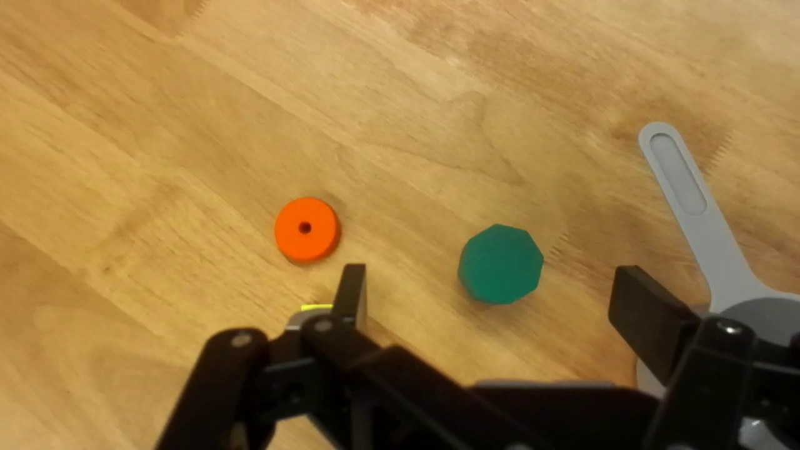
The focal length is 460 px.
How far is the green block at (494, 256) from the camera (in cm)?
22.1
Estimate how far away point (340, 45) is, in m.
0.288
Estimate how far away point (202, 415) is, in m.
0.085
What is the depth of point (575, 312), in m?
0.254
